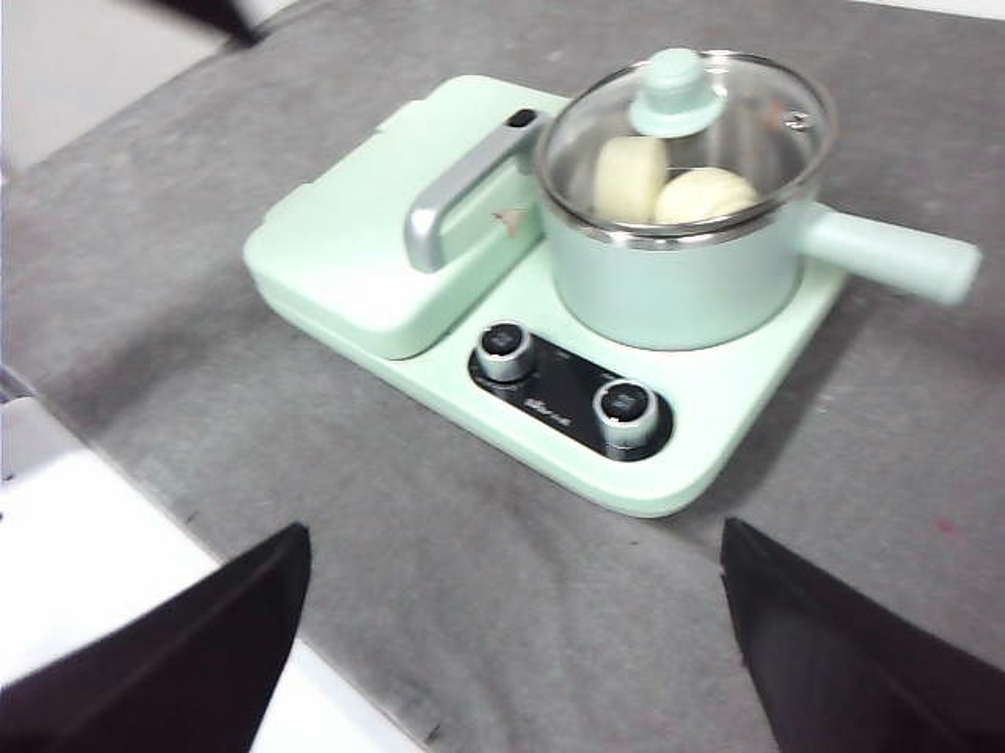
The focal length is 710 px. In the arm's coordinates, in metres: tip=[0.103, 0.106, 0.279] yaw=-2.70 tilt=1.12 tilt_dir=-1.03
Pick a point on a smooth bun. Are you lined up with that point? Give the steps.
Smooth bun: pixel (630, 176)
Going straight down, the gripper lands: below the image
Offset right in the image ≈ 0.041 m
Offset up in the image ≈ 0.305 m
Image right, in the arm's axes = (cos(yaw), sin(yaw)) = (cos(-2.70), sin(-2.70)) = (-0.904, -0.427)
Image up, in the arm's axes = (-sin(yaw), cos(yaw)) = (0.427, -0.904)
Move = offset right · image right + offset up · image up = 0.041 · (-0.904, -0.427) + 0.305 · (0.427, -0.904) = (0.093, -0.293) m
Target = tip + move = (0.103, 0.106) + (0.093, -0.293) = (0.196, -0.187) m
Distance to move = √(0.093² + (-0.293)²) = 0.307 m
Lined up (within 0.02 m)? 0.307 ≥ 0.02, so no
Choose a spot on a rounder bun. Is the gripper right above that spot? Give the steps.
Rounder bun: pixel (707, 196)
Going straight down, the gripper lands: below the image
Offset right in the image ≈ 0.079 m
Offset up in the image ≈ 0.276 m
Image right, in the arm's axes = (cos(yaw), sin(yaw)) = (cos(-2.70), sin(-2.70)) = (-0.904, -0.427)
Image up, in the arm's axes = (-sin(yaw), cos(yaw)) = (0.427, -0.904)
Move = offset right · image right + offset up · image up = 0.079 · (-0.904, -0.427) + 0.276 · (0.427, -0.904) = (0.046, -0.283) m
Target = tip + move = (0.103, 0.106) + (0.046, -0.283) = (0.149, -0.177) m
Distance to move = √(0.046² + (-0.283)²) = 0.287 m
Lined up (within 0.02 m)? 0.287 ≥ 0.02, so no
